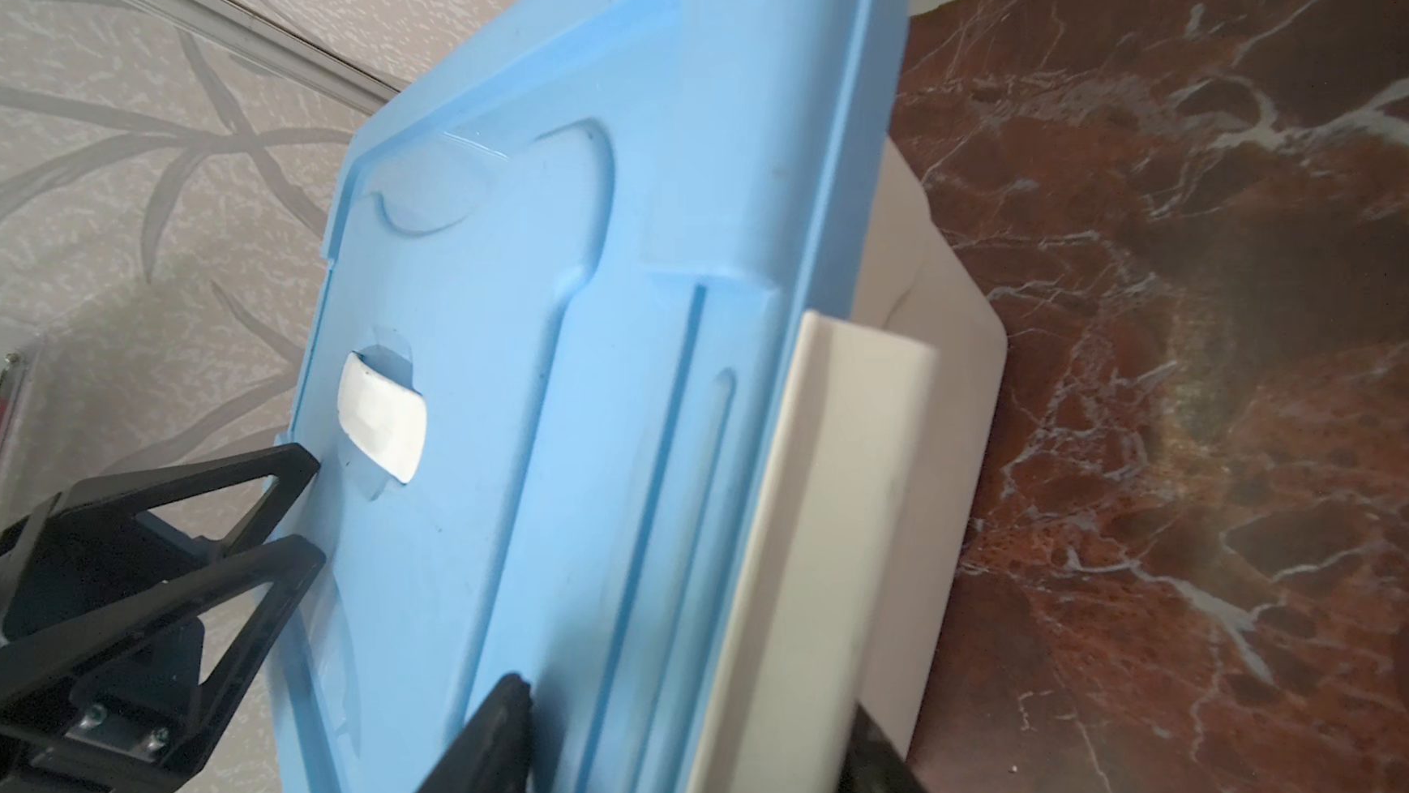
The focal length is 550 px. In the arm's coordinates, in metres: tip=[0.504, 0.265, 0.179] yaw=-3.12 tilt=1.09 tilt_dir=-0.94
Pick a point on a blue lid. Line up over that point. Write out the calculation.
Blue lid: pixel (604, 202)
Going straight down, the gripper lands at: (656, 699)
Offset right in the image ≈ 0.007 m, after correcting for the viewing angle (in raw pixels, the point is left of the landing spot)
Offset up in the image ≈ 0.082 m
Image right, in the arm's axes = (cos(yaw), sin(yaw)) = (cos(-3.12), sin(-3.12)) = (-1.000, -0.022)
Image up, in the arm's axes = (-sin(yaw), cos(yaw)) = (0.022, -1.000)
Move = offset right × image right + offset up × image up = 0.007 × (-1.000, -0.022) + 0.082 × (0.022, -1.000) = (-0.005, -0.082) m
Target = tip + move = (0.504, 0.265) + (-0.005, -0.082) = (0.499, 0.183) m
Distance to move = √((-0.005)² + (-0.082)²) = 0.082 m
Lined up before the move (within 0.02 m)? 0.082 ≥ 0.02, so no
